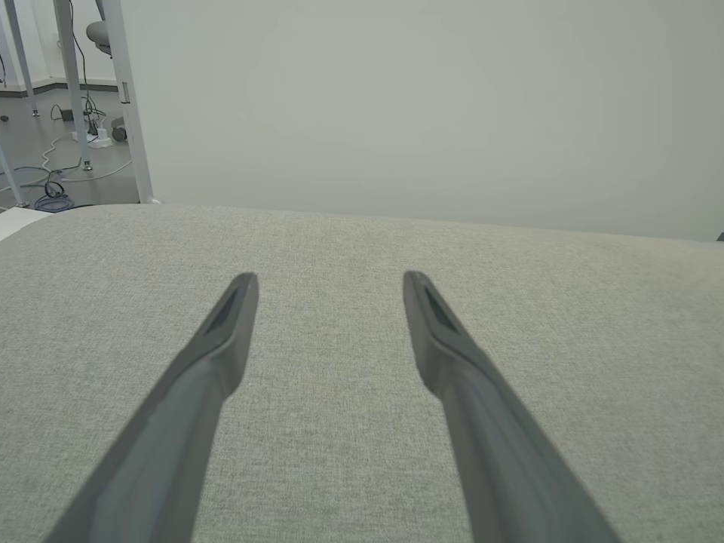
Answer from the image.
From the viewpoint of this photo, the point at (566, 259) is 42.3 centimetres away.
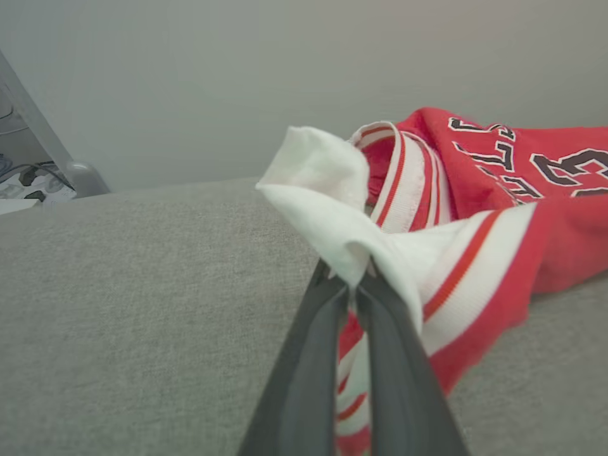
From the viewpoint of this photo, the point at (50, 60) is 36.8 centimetres away.
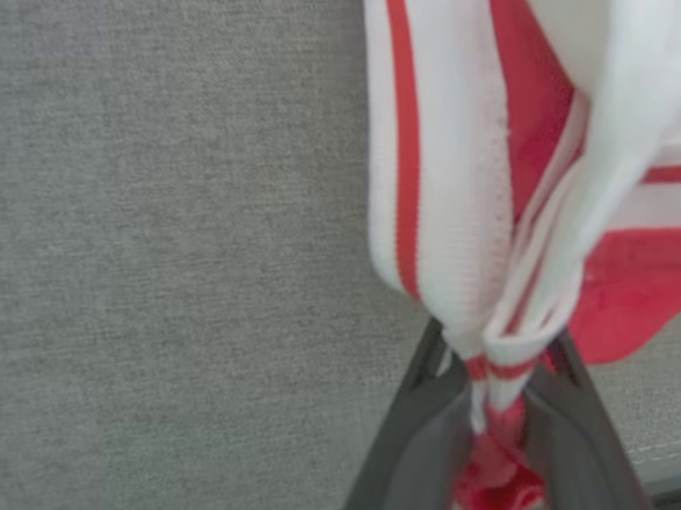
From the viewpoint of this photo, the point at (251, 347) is 16.0 centimetres away.
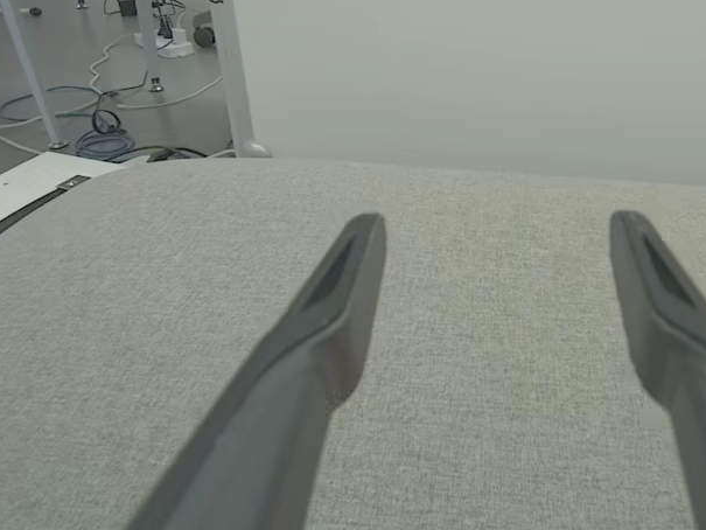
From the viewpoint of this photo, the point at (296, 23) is 65.2 centimetres away.
